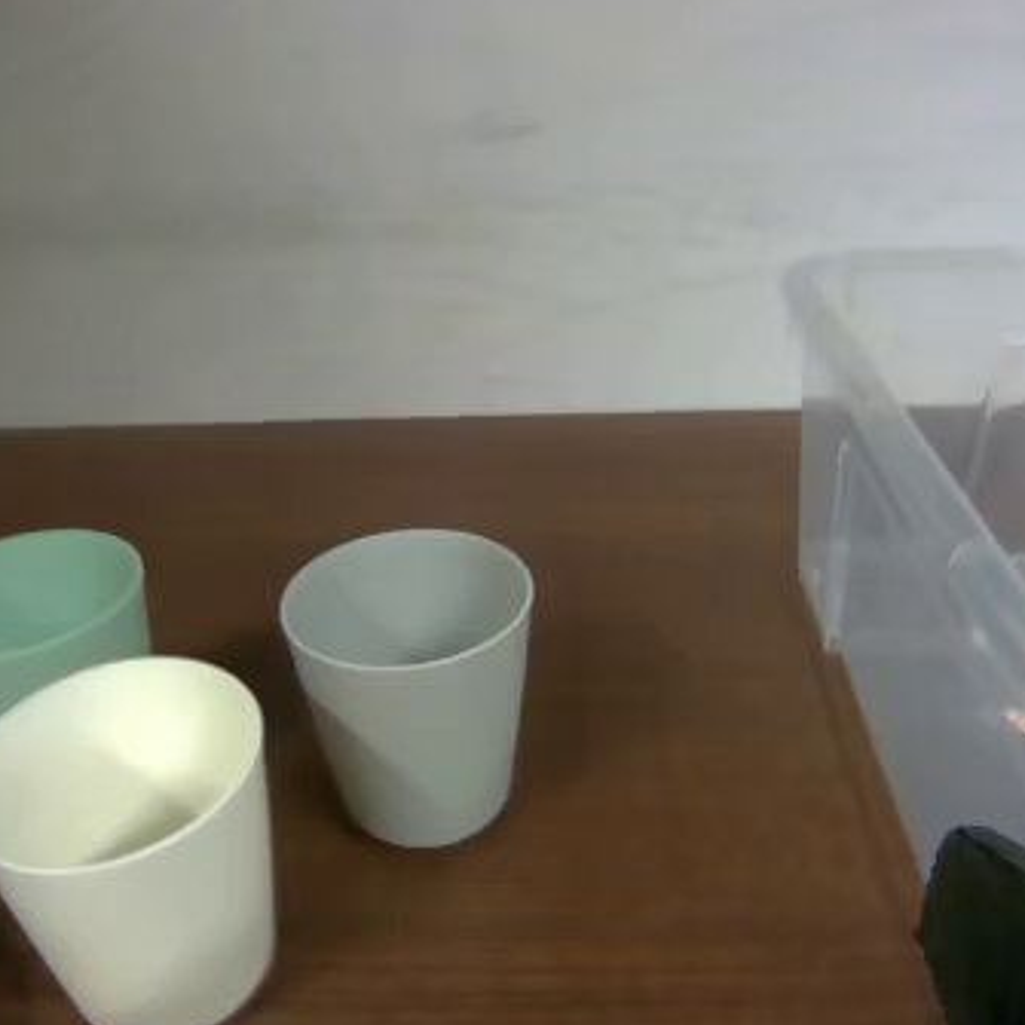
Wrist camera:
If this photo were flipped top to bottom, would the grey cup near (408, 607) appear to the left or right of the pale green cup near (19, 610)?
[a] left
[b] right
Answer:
b
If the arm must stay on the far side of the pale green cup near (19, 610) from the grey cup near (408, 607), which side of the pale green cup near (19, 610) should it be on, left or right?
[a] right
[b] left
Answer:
b
